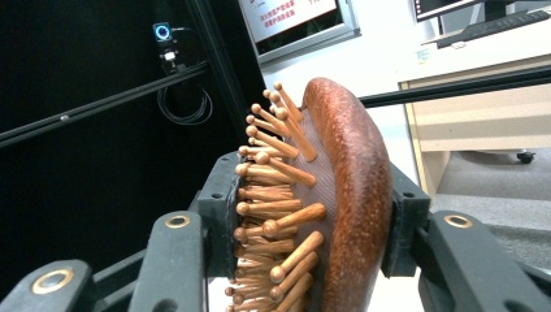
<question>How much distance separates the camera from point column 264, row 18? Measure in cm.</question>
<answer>141.4 cm</answer>
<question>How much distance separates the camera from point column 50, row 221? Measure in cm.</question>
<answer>101.5 cm</answer>
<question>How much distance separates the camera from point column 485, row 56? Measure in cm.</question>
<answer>96.0 cm</answer>
